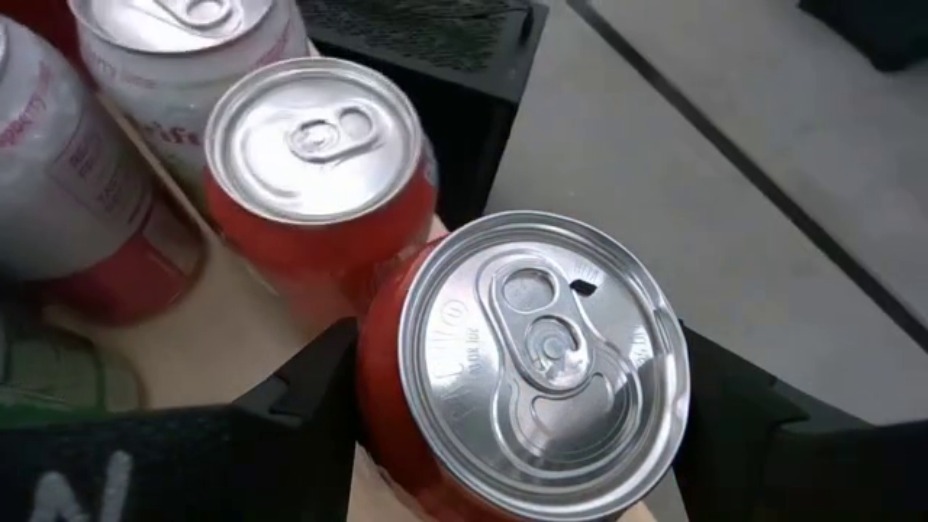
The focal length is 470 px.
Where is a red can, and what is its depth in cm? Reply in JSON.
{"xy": [321, 183], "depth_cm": 12.6}
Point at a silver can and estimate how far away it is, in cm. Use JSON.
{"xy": [168, 50], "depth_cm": 13.4}
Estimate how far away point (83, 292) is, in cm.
17.2
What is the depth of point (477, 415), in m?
0.076
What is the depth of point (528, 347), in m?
0.081
